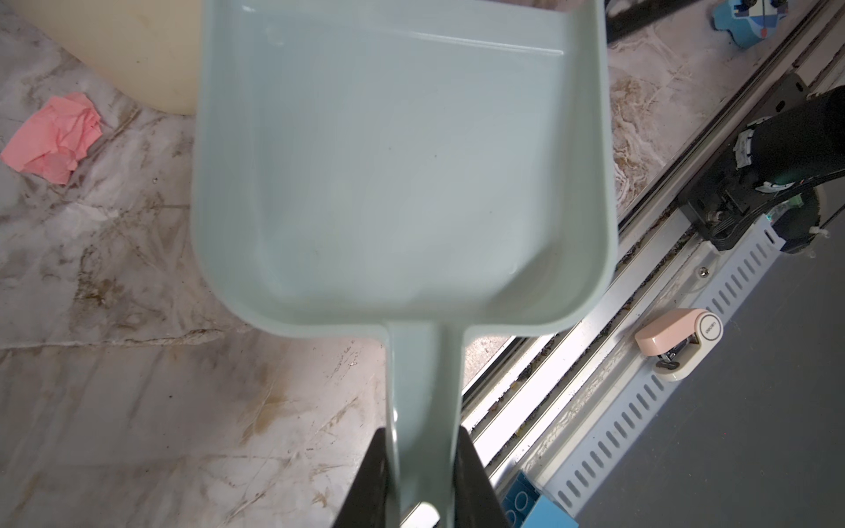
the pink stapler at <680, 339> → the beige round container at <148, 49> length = 42 cm
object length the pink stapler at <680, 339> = 7 cm
